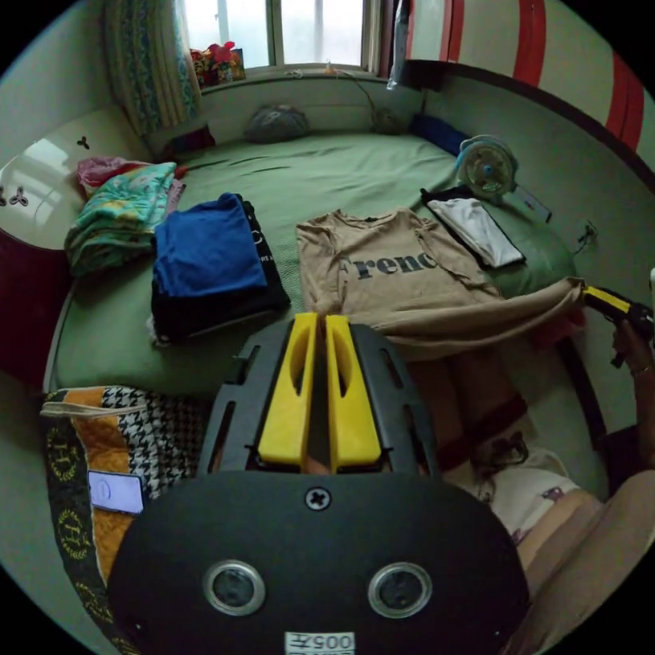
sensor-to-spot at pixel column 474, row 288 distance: 51.4 cm
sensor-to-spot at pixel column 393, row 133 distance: 124.0 cm
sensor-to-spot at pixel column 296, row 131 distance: 110.4 cm
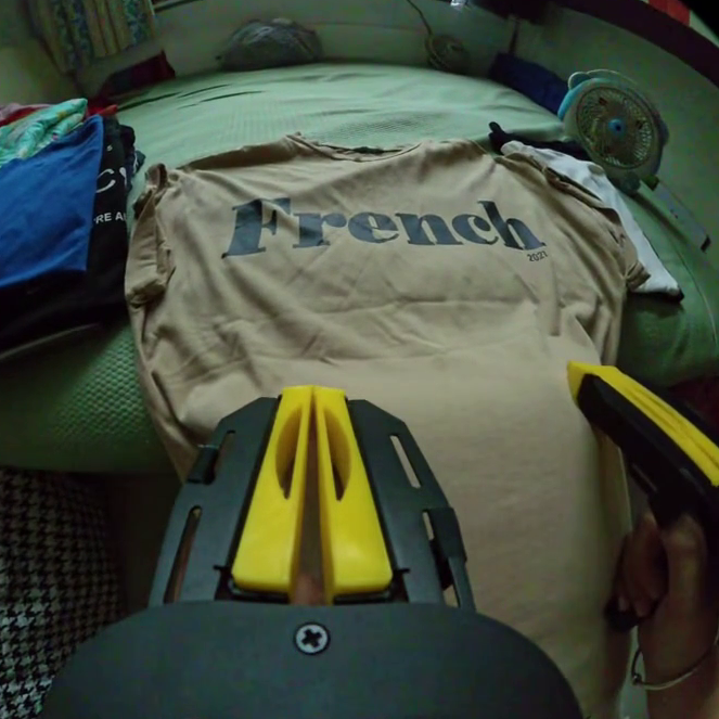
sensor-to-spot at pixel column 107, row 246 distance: 23.6 cm
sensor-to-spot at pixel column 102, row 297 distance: 22.4 cm
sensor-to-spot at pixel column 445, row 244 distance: 31.0 cm
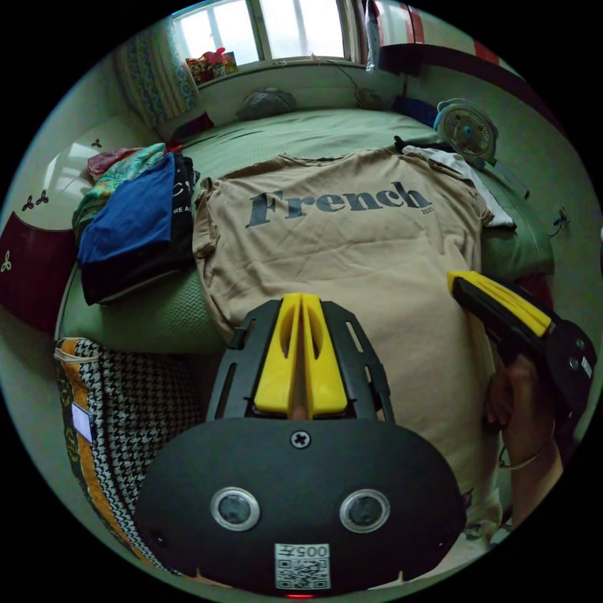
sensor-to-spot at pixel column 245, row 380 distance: 6.8 cm
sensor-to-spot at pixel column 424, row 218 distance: 25.6 cm
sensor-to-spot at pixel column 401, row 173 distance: 31.5 cm
